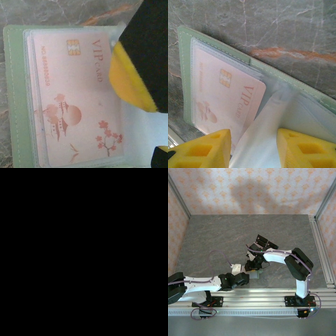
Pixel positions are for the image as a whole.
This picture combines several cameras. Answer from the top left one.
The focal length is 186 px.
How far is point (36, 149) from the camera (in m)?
0.118
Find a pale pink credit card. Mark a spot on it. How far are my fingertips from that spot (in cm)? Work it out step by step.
Where the fingertips would meet: at (60, 156), depth ≈ 9.4 cm
Pale pink credit card: at (79, 111), depth ≈ 12.2 cm
Ahead = object depth - fingertip depth = 12.2 - 9.4 = 2.8 cm
Right of the fingertips ≈ 1.3 cm
Down from the fingertips ≈ -1.9 cm
Straight-line distance = √(ahead² + right² + down²) = √(2.8² + 1.3² + (-1.9)²) = 3.6 cm
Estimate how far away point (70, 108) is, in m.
0.121
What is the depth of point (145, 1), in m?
0.068
